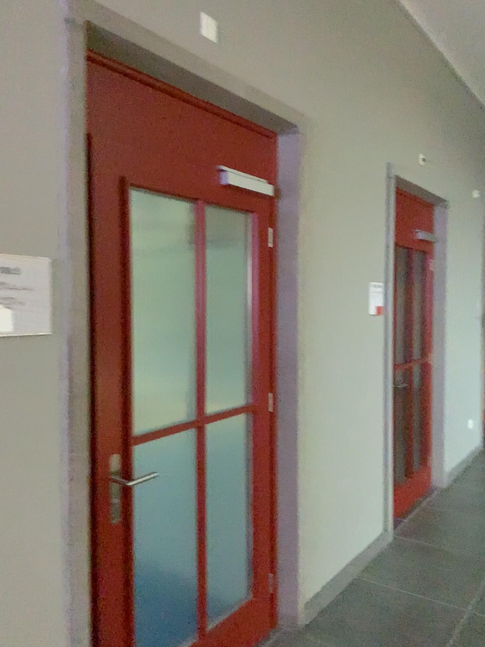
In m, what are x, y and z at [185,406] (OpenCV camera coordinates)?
(-0.22, 0.32, 2.16)

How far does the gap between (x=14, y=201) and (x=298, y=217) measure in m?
1.51

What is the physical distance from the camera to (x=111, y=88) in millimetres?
1828

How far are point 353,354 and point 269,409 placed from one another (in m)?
0.83

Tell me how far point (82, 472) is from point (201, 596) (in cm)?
95

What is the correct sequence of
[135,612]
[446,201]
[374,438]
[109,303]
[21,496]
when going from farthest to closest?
1. [446,201]
2. [374,438]
3. [135,612]
4. [109,303]
5. [21,496]

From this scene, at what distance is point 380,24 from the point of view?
348 centimetres

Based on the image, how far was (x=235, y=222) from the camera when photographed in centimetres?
275

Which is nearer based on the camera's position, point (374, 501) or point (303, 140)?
point (303, 140)

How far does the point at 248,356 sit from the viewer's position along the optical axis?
2.77 meters

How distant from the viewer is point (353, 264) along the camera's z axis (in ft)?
10.7

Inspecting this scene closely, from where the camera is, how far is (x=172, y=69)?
1.93 meters

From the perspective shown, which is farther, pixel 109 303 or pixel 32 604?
pixel 109 303

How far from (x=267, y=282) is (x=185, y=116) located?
88 centimetres

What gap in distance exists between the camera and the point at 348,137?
314 cm

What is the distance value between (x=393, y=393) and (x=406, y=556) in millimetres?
1088

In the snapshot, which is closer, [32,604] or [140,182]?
[32,604]

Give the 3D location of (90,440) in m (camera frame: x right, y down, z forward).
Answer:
(-0.46, 0.36, 1.70)

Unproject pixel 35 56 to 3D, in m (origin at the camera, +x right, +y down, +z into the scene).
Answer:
(-0.56, -0.72, 1.49)

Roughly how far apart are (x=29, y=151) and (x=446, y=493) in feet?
13.8

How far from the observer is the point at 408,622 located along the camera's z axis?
2.75 metres

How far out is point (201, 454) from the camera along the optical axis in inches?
87.2

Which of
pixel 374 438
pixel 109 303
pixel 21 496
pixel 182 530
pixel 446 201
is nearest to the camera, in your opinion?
pixel 21 496
